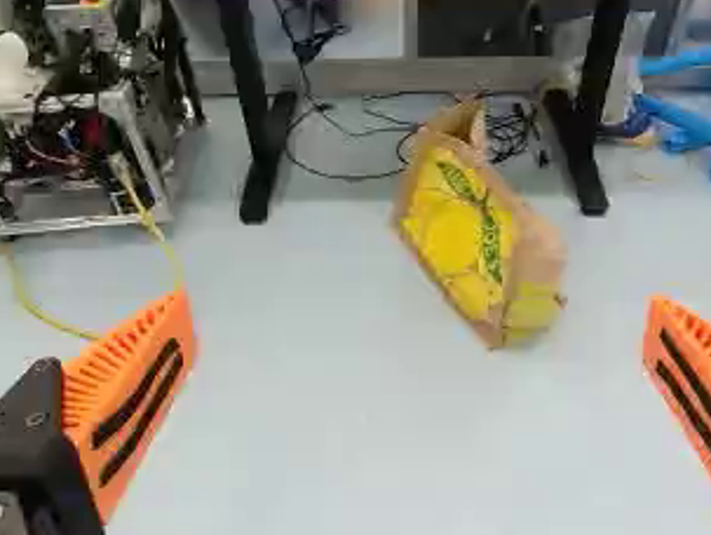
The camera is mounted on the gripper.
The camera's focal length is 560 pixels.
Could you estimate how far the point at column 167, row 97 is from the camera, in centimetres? 146.0 cm
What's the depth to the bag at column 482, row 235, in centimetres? 113.5 cm
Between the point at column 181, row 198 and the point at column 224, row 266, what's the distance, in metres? 0.296 m
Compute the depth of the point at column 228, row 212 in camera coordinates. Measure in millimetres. 1504 mm
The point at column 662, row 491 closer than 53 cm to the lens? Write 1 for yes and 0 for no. 0
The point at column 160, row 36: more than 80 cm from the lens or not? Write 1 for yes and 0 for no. 1
